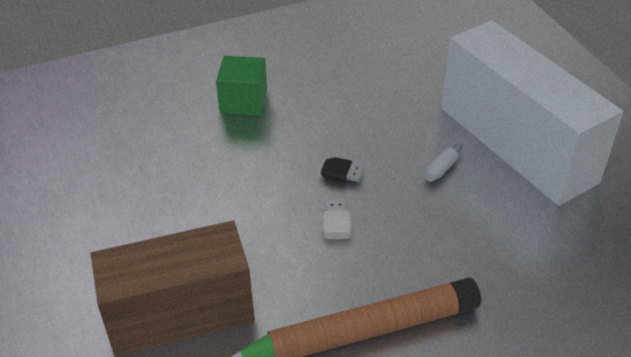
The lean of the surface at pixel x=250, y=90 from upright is 0 degrees.
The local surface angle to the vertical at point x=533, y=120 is 0 degrees.
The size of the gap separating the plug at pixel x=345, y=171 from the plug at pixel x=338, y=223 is 1.8 centimetres.
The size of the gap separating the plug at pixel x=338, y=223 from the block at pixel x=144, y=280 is 5.9 centimetres.
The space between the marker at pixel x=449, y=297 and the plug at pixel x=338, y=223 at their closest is 6.0 centimetres.
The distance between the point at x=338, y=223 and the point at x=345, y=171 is 4.8 centimetres.
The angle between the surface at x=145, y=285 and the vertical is 90 degrees.
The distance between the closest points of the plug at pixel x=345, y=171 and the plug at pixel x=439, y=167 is 4.1 centimetres.
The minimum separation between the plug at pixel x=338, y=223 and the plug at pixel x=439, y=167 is 5.9 centimetres.
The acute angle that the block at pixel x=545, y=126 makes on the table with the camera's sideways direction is 57 degrees.
